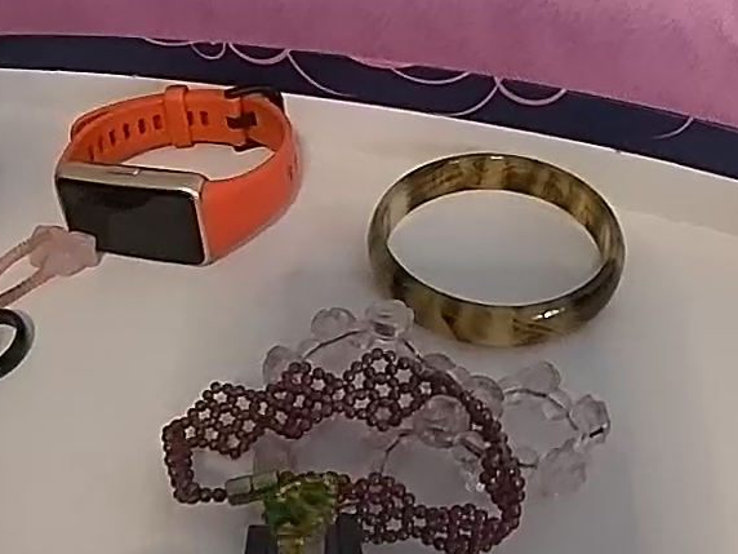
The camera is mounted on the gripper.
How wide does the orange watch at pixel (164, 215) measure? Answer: 63 mm.
